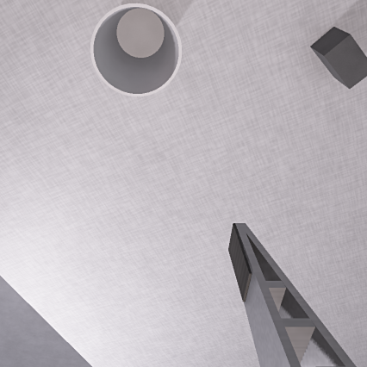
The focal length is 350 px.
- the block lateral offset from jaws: 0.229 m right.
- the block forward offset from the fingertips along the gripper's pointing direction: 0.296 m.
